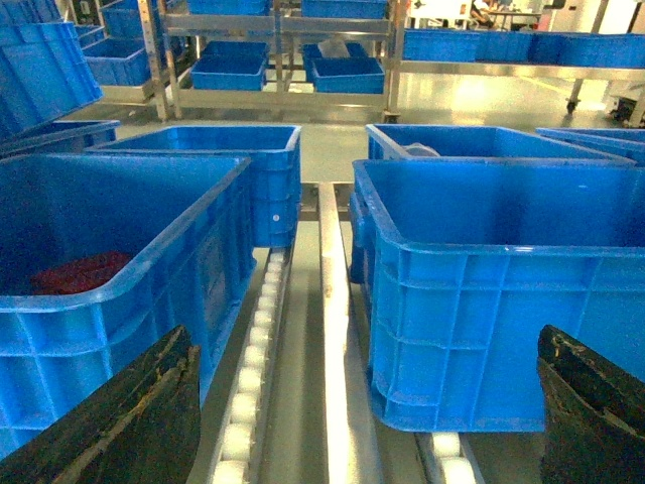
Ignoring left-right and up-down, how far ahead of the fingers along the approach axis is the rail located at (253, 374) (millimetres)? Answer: 215 millimeters
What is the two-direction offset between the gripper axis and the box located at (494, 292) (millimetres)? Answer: 102 millimeters right, 96 millimeters down
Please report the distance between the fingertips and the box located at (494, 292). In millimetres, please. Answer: 206 millimeters
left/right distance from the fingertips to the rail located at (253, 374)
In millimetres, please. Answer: 88 millimeters left
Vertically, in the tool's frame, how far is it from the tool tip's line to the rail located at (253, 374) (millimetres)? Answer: 244 millimeters down
